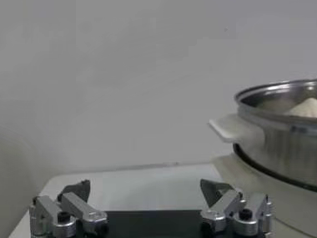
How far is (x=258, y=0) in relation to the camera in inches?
24.72

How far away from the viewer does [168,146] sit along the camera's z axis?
0.70 m

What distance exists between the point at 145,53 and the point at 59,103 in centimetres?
24.6

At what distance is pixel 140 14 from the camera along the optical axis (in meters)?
0.62

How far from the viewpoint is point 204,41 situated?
64.4 centimetres

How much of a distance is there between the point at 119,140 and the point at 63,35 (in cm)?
28.7

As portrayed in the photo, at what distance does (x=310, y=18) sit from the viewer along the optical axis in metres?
0.64

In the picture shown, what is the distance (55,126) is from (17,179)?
0.19 metres

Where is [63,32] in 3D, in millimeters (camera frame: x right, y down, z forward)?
(-223, -201, 625)

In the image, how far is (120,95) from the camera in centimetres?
66.7

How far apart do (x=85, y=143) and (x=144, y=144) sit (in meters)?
0.15

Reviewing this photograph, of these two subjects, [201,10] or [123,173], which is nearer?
[201,10]

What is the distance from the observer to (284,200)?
0.991ft

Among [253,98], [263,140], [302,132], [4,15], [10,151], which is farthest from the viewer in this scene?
[10,151]

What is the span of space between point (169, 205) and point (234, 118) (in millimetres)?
254

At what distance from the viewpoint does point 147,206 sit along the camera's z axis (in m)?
0.54

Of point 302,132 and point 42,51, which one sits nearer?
point 302,132

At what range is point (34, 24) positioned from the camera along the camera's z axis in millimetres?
617

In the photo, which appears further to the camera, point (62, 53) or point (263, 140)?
point (62, 53)

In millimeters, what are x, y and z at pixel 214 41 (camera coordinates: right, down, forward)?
(125, -178, 646)

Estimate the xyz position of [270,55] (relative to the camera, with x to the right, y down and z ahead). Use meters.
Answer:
(0.255, -0.146, 0.660)

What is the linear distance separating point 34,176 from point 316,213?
65.5 centimetres

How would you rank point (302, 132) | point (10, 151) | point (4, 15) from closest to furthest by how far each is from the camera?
point (302, 132), point (4, 15), point (10, 151)
